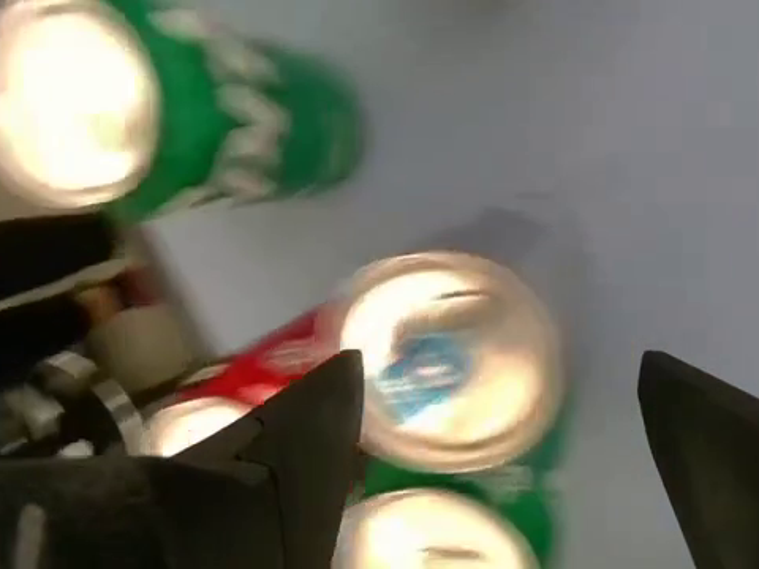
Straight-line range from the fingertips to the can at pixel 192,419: 101 mm.
